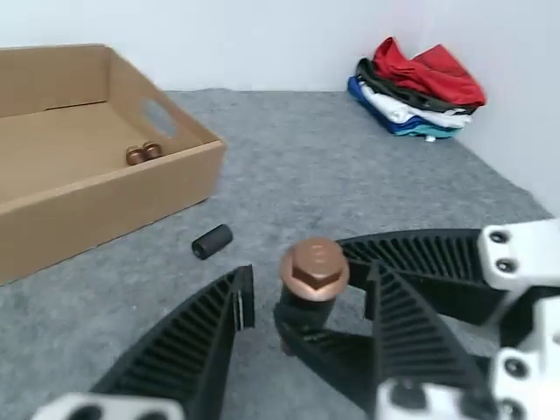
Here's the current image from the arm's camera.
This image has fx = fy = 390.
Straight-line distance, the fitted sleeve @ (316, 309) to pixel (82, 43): 0.44 meters.
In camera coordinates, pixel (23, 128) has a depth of 0.38 meters.
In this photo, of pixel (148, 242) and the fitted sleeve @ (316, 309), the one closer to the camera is the fitted sleeve @ (316, 309).
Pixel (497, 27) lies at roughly 0.62 meters from the camera.
